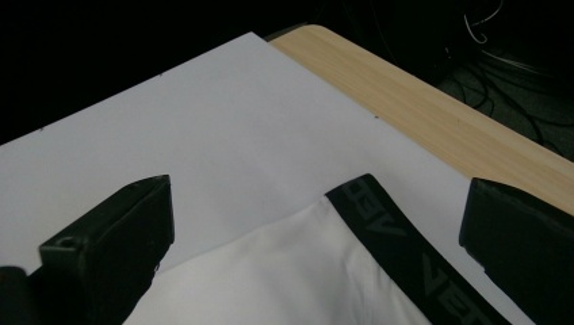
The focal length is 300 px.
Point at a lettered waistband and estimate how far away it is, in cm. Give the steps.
Position in the image: (394, 230)
Edges: (395, 281), (432, 246)
Size in pixels = sqrt((432 - 395)^2 + (281 - 246)^2) = 51 px
Real size ≈ 3.3 cm
Distance = focal length * real size / size in pixels = 300 * 3.3 / 51 = 19.4 cm
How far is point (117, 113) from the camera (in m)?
0.291
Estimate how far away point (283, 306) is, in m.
0.173
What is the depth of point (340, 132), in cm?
25.6
